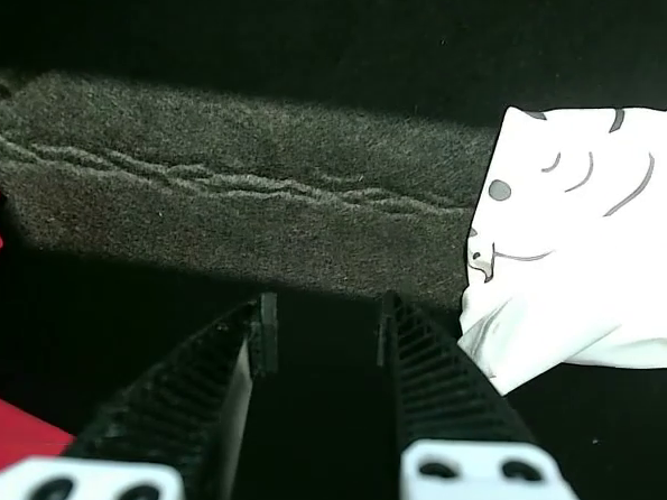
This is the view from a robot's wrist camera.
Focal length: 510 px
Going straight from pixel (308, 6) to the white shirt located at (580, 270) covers 17.7 centimetres.
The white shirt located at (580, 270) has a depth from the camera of 25.3 centimetres.
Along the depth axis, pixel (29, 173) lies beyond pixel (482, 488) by 15.4 centimetres.
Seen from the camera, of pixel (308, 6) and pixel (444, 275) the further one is pixel (444, 275).
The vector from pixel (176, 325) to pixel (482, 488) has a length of 20.2 centimetres.
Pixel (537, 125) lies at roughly 23.7 centimetres from the camera.
